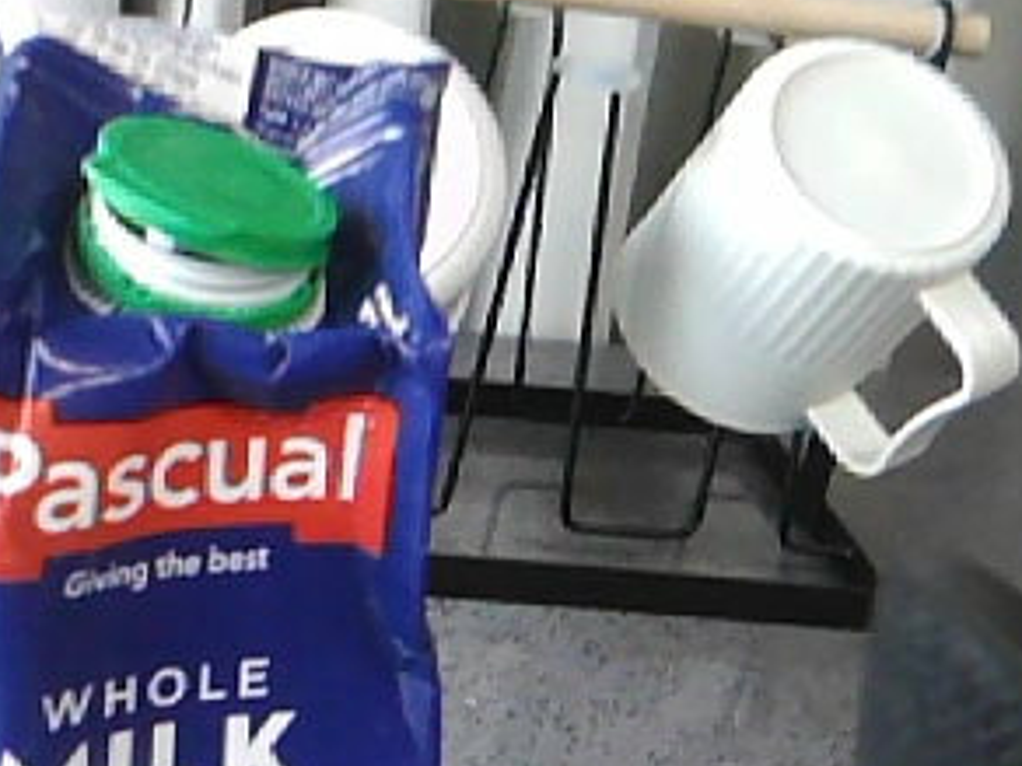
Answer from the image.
Prompt: If you nudge a selection box from the cup to the round green cap at pixel (x=218, y=194) on this image using arrow keys, do you press left or right?
Response: left

Prompt: Suppose two copies of the round green cap at pixel (x=218, y=194) slid sideways at the same speed in opposite directions. Which way, left or right, is the one that exits the photo last going?
Response: right

Prompt: Pushing it toward the image centre, which direction does the cup go: left or right?
Response: left

Prompt: Suppose a radar at the camera lens pinged once. Would the echo off the cup arrive after the echo off the round green cap at pixel (x=218, y=194)?
Response: yes

Prompt: Is the sign of range_to(the cup) minus range_to(the round green cap at pixel (x=218, y=194)) negative or positive?
Response: positive

